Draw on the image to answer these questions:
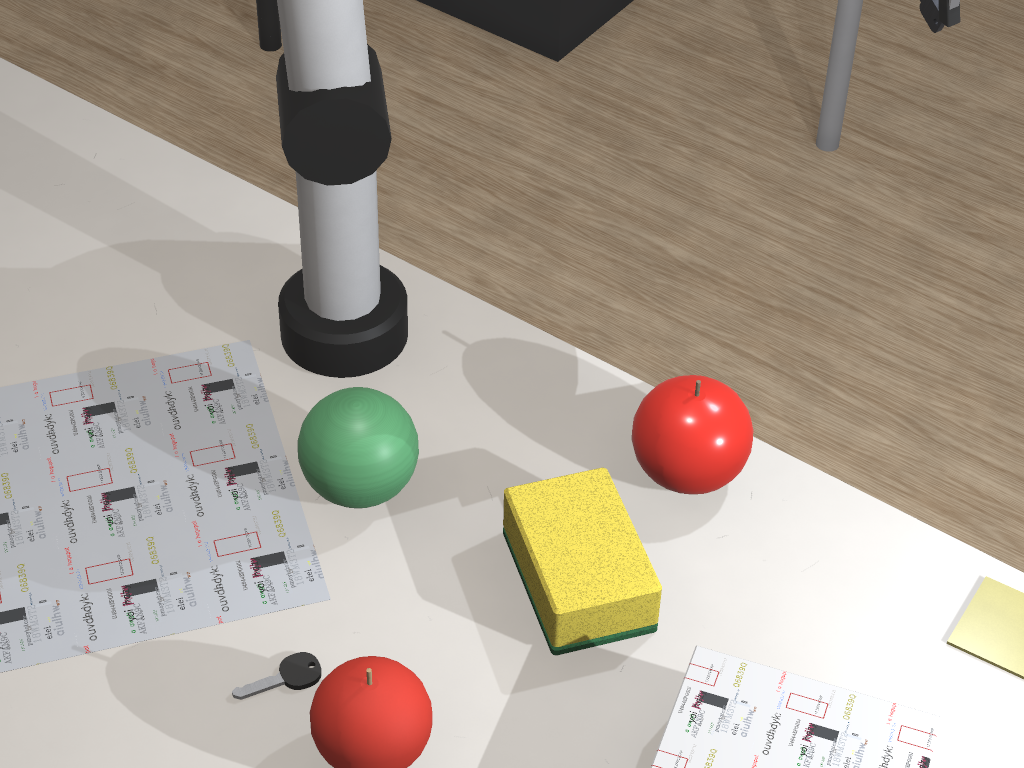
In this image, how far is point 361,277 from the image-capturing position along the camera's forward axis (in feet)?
3.816

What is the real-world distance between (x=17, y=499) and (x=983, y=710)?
0.534 metres

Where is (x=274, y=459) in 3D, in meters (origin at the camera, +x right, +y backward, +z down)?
(-0.135, -1.148, 0.043)

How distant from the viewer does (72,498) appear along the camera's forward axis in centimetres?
112.3

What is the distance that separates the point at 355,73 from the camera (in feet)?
3.497

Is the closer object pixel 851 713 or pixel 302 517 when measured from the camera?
pixel 851 713

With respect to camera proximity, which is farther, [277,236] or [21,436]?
[277,236]

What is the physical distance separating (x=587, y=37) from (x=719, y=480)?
1.549m

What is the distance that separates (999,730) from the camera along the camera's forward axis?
1023 millimetres

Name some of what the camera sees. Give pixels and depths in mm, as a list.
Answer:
- ball (358, 447): 1076 mm

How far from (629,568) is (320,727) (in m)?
0.185

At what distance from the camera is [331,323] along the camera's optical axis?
117.9 cm

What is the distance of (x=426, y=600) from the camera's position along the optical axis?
107.7 centimetres

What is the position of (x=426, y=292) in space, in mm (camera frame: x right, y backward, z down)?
(-53, -1252, -57)

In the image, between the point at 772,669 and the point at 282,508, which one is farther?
the point at 282,508

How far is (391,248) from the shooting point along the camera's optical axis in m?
2.280

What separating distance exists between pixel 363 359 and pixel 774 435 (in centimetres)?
96.9

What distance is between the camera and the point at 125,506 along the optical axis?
3.674 feet
